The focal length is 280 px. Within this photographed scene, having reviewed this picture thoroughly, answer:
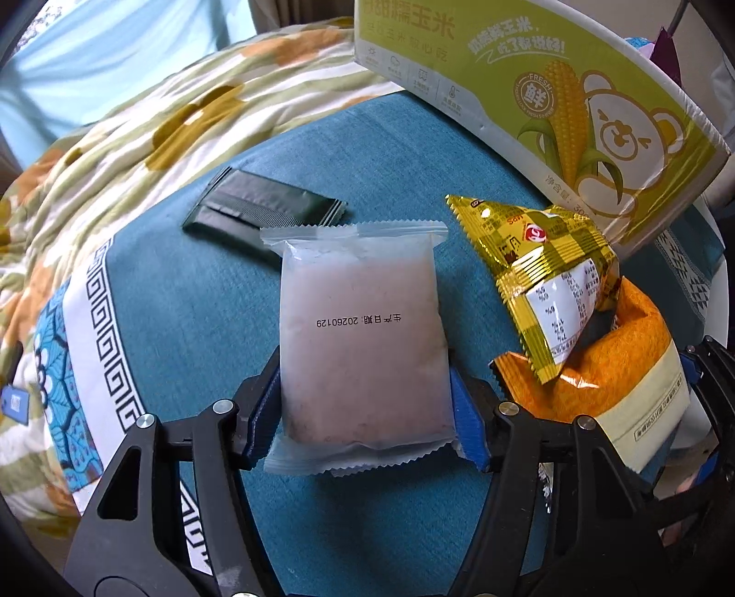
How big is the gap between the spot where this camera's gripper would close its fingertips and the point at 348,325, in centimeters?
4.5

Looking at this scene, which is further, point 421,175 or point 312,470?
point 421,175

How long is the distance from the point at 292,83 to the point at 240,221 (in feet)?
1.800

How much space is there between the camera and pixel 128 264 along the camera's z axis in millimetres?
137

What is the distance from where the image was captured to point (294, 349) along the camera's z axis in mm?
89

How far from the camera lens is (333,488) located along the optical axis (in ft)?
0.315

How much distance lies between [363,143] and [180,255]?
0.449 feet

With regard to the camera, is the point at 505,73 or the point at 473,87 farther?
the point at 473,87

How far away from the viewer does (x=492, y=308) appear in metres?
0.131

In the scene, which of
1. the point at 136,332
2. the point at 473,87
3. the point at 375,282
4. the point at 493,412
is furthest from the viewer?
the point at 473,87

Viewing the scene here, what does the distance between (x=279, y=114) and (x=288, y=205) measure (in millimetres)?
404

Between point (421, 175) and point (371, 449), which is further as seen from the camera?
point (421, 175)

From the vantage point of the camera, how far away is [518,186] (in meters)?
0.168

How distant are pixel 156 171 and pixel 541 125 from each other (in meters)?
0.592

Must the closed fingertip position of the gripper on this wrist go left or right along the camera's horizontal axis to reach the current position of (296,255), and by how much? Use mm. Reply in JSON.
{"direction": "left", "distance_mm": 26}

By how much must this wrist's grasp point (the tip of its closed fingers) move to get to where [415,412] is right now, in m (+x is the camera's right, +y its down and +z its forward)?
(0.016, 0.008, -0.045)

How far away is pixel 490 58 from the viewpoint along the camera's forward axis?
4.96 inches

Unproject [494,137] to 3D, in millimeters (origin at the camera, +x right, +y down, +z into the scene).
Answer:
(92, -104, 173)

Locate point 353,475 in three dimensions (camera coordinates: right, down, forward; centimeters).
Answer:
(-0.6, 8.2, 9.9)

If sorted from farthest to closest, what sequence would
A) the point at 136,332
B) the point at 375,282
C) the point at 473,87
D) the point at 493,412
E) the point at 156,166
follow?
the point at 156,166, the point at 473,87, the point at 136,332, the point at 375,282, the point at 493,412

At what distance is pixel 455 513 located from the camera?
0.090m

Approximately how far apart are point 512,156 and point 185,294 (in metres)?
0.227

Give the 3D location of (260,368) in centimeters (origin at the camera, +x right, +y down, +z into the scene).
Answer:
(-4.8, 3.9, 11.7)

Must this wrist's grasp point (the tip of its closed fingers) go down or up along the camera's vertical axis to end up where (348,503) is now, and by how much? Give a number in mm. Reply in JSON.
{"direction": "down", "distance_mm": 59}

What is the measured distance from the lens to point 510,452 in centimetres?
5.2

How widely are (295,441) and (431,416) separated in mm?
46

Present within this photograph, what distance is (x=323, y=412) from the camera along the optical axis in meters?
0.083
